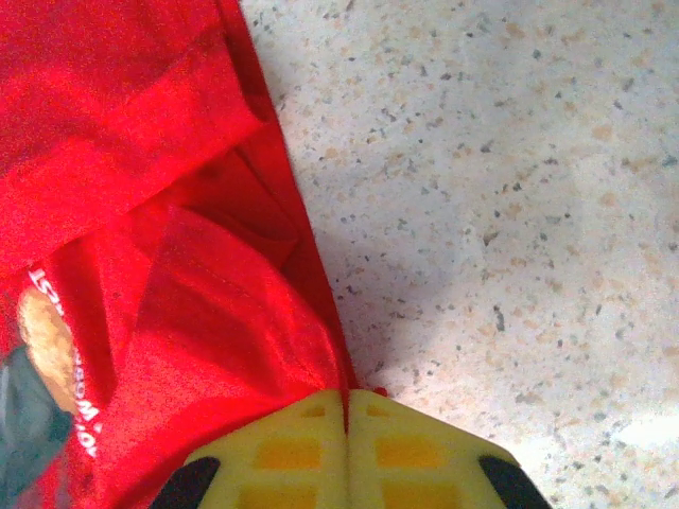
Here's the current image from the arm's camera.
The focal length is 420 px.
Out of the spot at pixel (527, 27) and the spot at pixel (3, 341), which is closer in?
The spot at pixel (527, 27)
In the actual world, the spot at pixel (527, 27) is how far from the red hem at pixel (159, 265)? Give it in m.
Approx. 0.135 m
Report the depth value at the red hem at pixel (159, 265). Give it in m.
Approx. 0.145 m
I want the one farther from the camera, the spot at pixel (242, 64) or the spot at pixel (62, 276).
The spot at pixel (62, 276)
Is it the case that the spot at pixel (342, 462) lies farther from the camera than the spot at pixel (383, 276)? Answer yes or no.
No
Estimate the distance that separates the spot at pixel (62, 276) and the spot at pixel (242, 64). Give it in m.
Approx. 0.122 m
